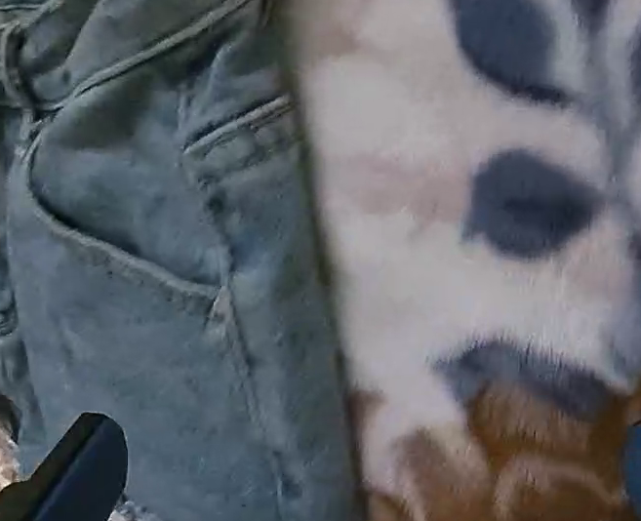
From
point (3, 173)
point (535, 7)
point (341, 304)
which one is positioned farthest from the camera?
point (3, 173)

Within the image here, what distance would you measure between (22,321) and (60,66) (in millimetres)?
135

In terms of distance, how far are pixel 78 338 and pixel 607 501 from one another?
0.203 meters

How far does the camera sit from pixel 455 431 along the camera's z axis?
0.141 m

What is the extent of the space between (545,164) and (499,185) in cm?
1.1

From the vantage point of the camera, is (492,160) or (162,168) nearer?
(492,160)

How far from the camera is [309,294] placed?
153 millimetres

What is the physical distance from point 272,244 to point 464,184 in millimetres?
52

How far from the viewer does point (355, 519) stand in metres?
0.174

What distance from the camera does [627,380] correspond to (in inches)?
4.24

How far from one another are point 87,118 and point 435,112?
110mm

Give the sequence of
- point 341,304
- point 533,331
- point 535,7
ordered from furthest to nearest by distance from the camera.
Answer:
point 341,304 > point 533,331 > point 535,7

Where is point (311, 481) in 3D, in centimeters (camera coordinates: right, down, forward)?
(-0.3, 6.5, 16.9)

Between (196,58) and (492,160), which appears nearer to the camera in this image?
(492,160)

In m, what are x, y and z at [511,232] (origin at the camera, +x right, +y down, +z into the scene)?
(0.038, -0.005, 0.116)

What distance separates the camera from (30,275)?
0.241 meters

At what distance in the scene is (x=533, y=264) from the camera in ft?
0.376

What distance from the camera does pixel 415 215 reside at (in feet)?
0.425

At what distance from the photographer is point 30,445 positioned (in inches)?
13.20

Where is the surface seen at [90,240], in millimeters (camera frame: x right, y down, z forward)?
(-80, -7, 199)

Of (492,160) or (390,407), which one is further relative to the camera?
(390,407)

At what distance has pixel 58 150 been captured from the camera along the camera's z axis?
19.2 centimetres
